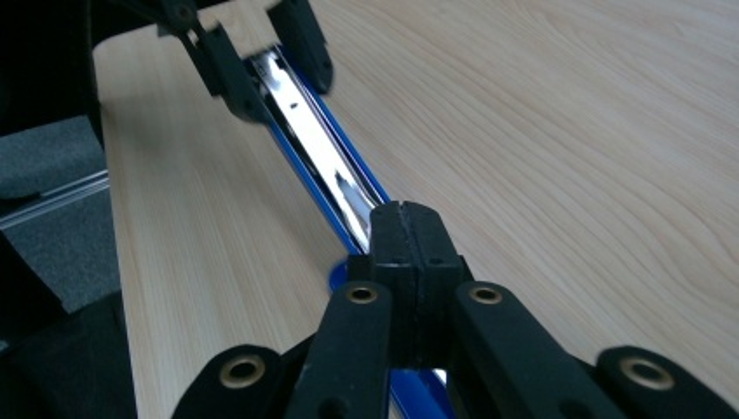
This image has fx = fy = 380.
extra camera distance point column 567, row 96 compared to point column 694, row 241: 7.7 cm
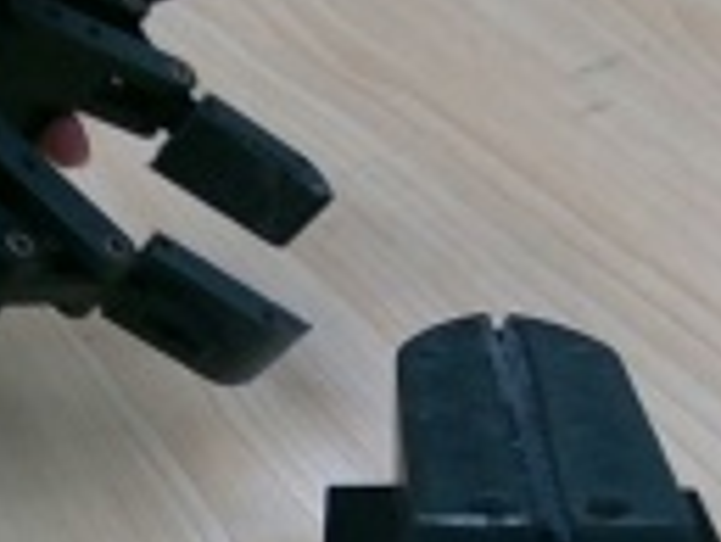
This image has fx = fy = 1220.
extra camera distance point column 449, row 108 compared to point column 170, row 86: 12.0 cm
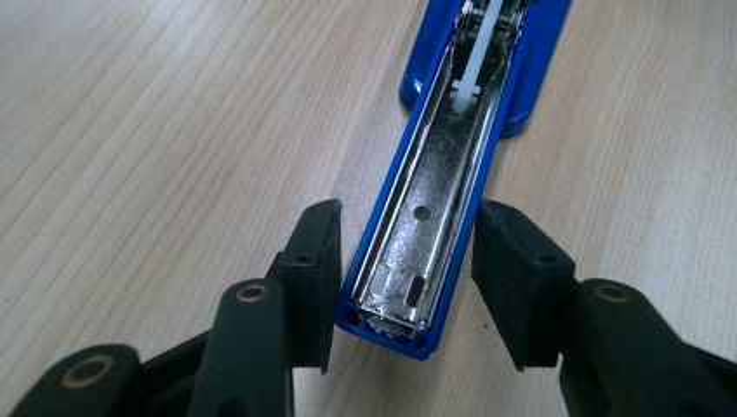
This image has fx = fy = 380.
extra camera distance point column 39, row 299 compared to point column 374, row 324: 3.9 cm
